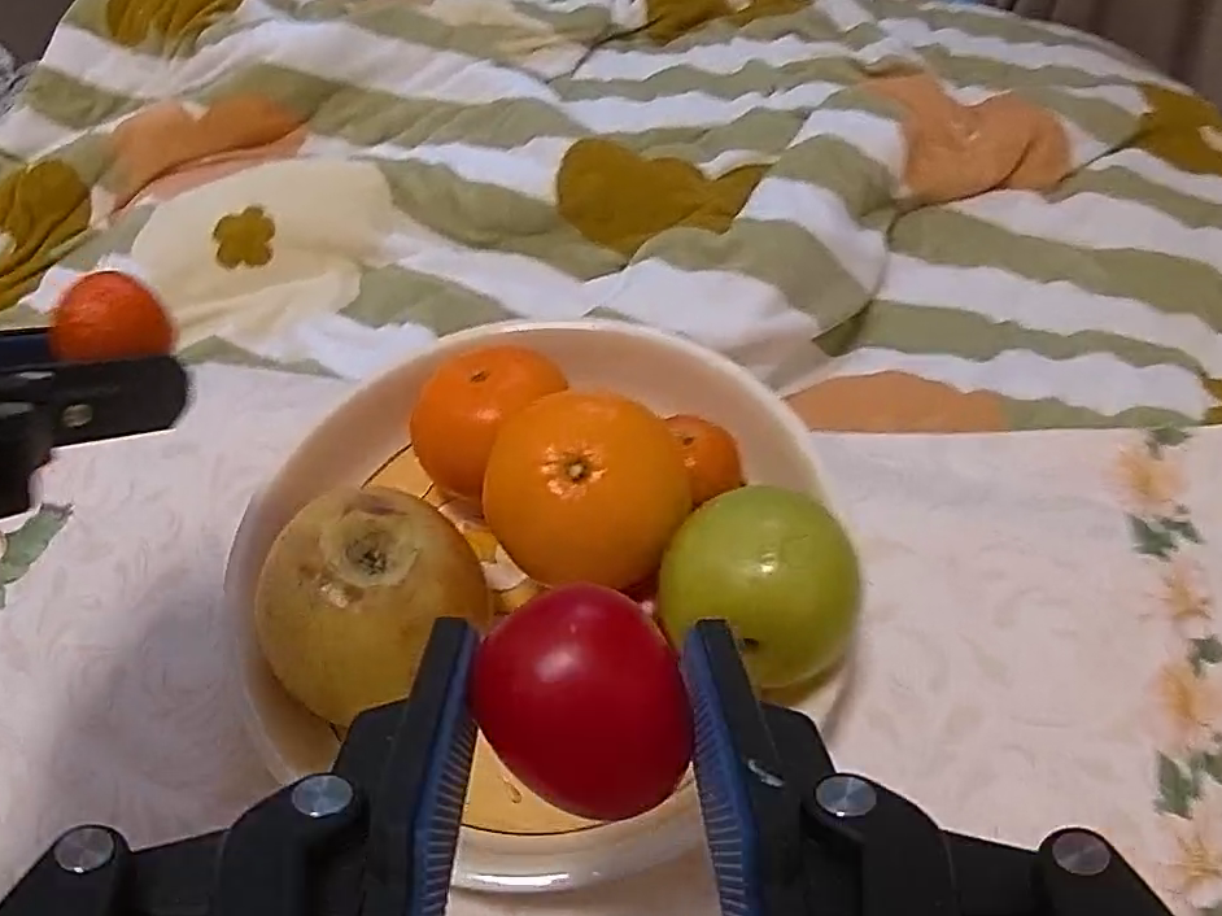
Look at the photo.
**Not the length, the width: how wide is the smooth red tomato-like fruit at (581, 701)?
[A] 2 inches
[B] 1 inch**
[B] 1 inch

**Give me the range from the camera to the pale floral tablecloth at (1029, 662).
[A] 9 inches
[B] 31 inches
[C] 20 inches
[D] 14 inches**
[A] 9 inches

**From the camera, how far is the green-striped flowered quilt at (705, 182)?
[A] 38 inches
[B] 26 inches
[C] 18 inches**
[B] 26 inches

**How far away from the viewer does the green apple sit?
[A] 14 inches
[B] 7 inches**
[B] 7 inches

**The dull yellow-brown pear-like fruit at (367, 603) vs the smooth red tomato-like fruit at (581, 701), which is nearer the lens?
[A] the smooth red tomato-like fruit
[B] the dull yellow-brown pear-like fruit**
[A] the smooth red tomato-like fruit

